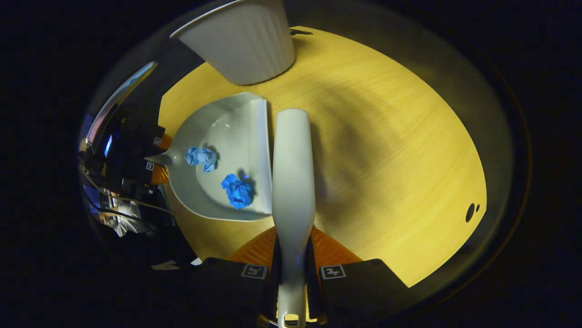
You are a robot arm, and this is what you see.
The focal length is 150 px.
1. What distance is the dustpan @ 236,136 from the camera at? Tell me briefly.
Roughly 19.6 cm from the viewpoint.
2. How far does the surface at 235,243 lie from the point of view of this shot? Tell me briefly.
Depth: 19.3 cm.
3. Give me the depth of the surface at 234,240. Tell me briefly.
The depth is 19.3 cm.
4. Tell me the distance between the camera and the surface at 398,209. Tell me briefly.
That's 15.0 cm.
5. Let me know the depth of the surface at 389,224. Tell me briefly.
It's 14.9 cm away.
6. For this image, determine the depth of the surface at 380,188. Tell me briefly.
It's 16.0 cm away.
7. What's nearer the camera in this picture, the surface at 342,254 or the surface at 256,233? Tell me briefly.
The closer one is the surface at 342,254.
